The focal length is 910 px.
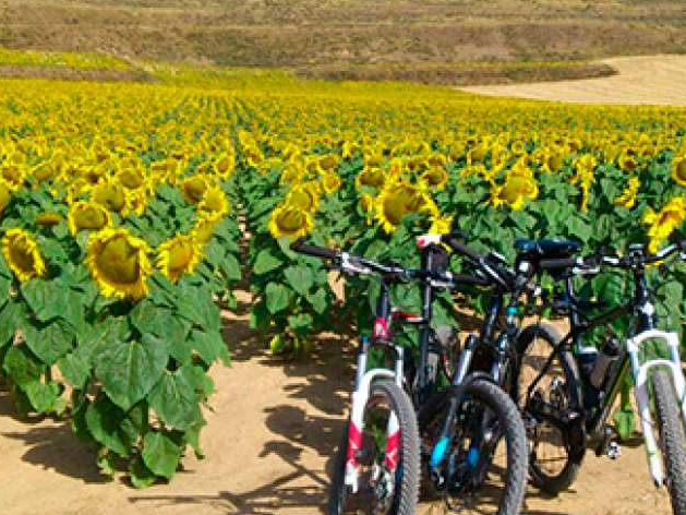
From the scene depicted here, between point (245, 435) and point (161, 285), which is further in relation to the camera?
point (245, 435)

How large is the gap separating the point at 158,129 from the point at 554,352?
1779cm

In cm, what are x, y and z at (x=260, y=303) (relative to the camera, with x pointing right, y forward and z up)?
(-65, 739, -37)

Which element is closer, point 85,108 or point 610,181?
point 610,181

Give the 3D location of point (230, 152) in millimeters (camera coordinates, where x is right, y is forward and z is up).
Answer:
(-1442, 12005, 1368)

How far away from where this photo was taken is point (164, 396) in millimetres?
4729

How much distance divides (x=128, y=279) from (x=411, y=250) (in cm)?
223

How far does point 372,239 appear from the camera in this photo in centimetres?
686

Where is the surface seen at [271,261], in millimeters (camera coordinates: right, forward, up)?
(-554, 7207, -29)

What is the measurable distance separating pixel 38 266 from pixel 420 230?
2.50 metres

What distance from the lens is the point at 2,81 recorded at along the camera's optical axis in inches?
1704

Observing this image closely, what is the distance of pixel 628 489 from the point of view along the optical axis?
484 cm

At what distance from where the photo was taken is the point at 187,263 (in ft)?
15.6

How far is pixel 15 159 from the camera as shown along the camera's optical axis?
9847 mm

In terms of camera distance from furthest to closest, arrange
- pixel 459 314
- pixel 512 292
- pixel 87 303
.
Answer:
1. pixel 459 314
2. pixel 87 303
3. pixel 512 292

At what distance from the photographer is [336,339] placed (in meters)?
8.23

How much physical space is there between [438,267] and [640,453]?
2.25 meters

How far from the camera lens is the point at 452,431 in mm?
3815

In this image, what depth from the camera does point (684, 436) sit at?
11.7ft

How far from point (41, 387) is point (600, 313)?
3.72m

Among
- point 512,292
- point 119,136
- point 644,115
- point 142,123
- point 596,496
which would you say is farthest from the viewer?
point 644,115

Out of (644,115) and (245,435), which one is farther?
(644,115)

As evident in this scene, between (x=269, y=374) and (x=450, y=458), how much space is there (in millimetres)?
3546
